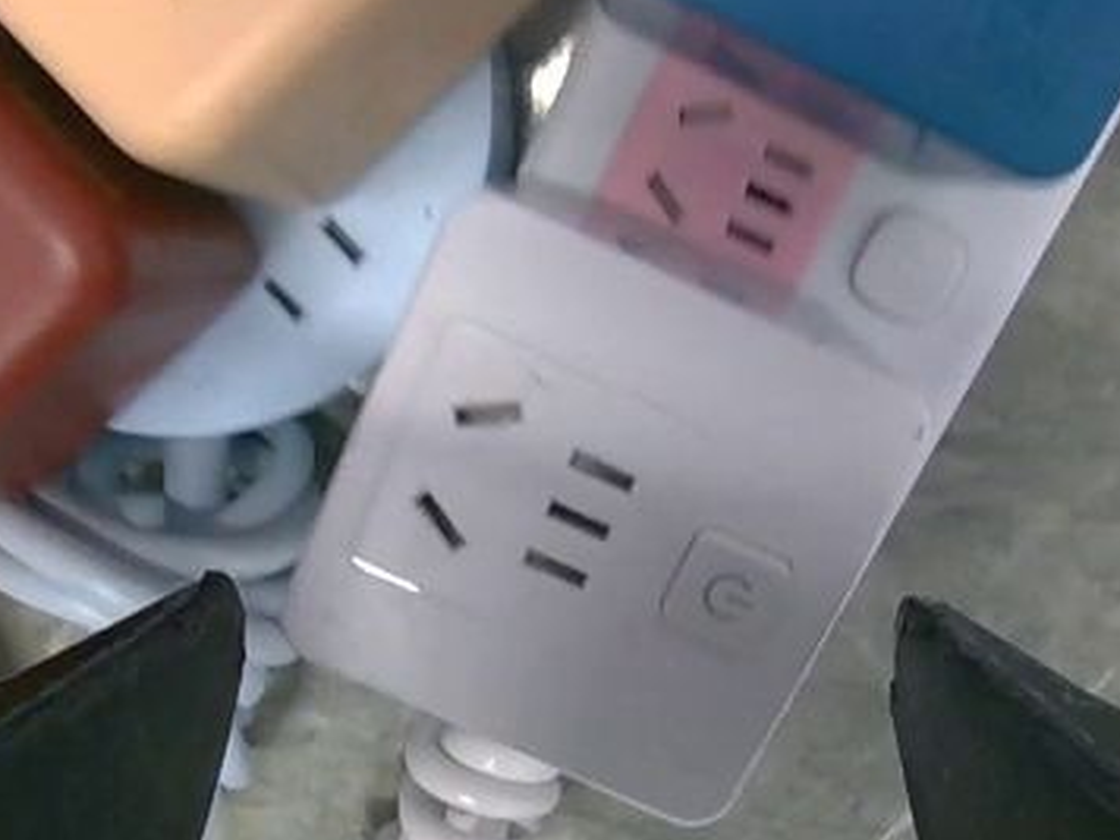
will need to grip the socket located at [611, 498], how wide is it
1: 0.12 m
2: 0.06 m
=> 2
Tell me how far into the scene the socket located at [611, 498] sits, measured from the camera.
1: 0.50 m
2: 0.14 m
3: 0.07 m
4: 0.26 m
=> 2
